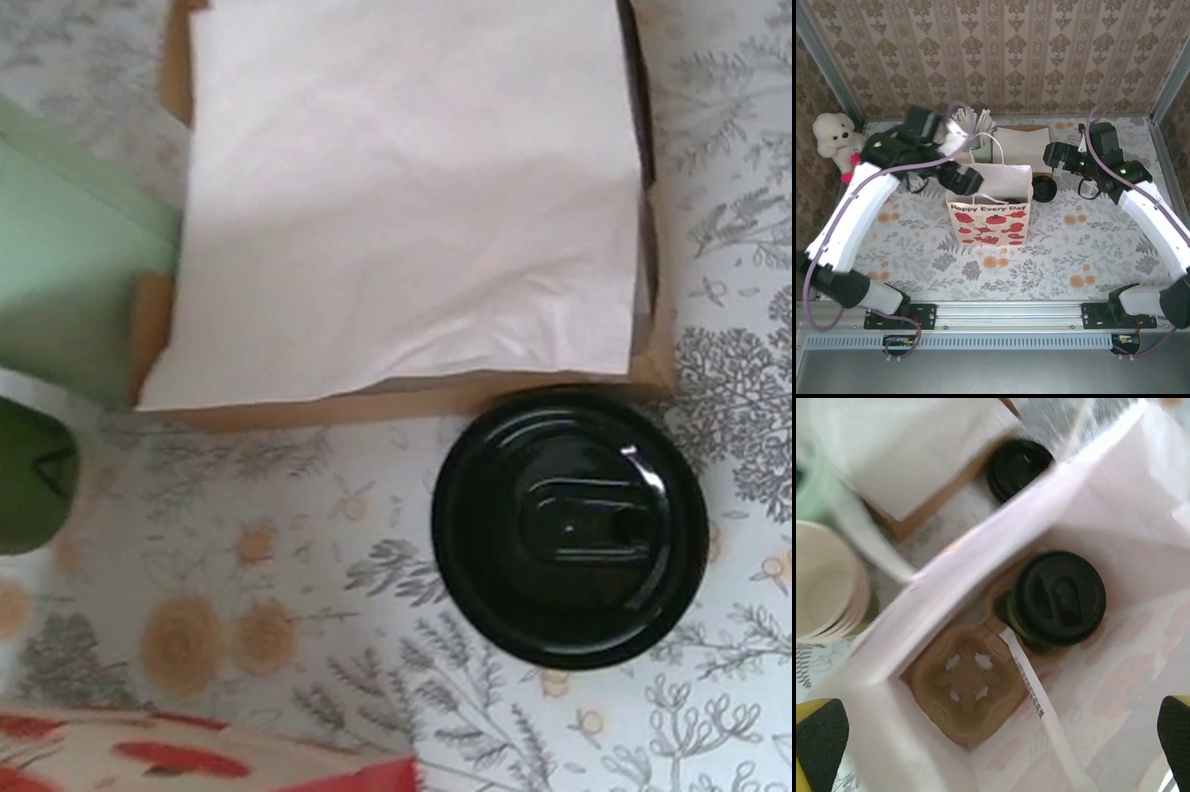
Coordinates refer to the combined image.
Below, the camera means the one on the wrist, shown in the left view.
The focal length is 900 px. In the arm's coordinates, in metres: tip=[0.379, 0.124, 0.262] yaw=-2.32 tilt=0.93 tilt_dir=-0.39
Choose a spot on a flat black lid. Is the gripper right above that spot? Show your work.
Flat black lid: pixel (568, 526)
Going straight down, the gripper lands at: (696, 656)
Gap right in the picture ~ -0.033 m
Gap up in the picture ~ 0.043 m
Picture right, in the arm's axes = (cos(yaw), sin(yaw)) = (cos(-2.32), sin(-2.32)) = (-0.681, -0.732)
Picture up, in the arm's axes = (-sin(yaw), cos(yaw)) = (0.732, -0.681)
Move = gap right * picture right + gap up * picture up = -0.033 * (-0.681, -0.732) + 0.043 * (0.732, -0.681) = (0.054, -0.005) m
Goal = tip + move = (0.379, 0.124) + (0.054, -0.005) = (0.433, 0.119) m
Distance to move = sqrt(0.054**2 + (-0.005)**2) = 0.054 m
Lined up (within 0.02 m)? 0.054 >= 0.02, so no
